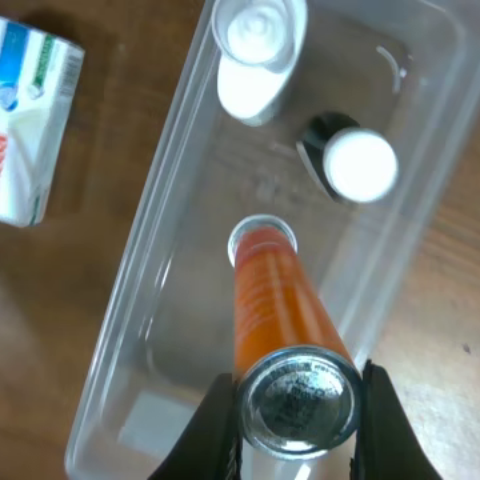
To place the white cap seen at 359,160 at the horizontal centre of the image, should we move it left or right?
Left
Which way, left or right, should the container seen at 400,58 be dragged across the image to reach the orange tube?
Left
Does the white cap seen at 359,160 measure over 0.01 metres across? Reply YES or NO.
YES
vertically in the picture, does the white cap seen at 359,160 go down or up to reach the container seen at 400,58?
Up
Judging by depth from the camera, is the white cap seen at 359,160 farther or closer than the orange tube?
Farther
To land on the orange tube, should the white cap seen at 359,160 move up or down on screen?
Down
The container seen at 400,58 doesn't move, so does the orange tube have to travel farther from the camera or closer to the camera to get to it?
Farther
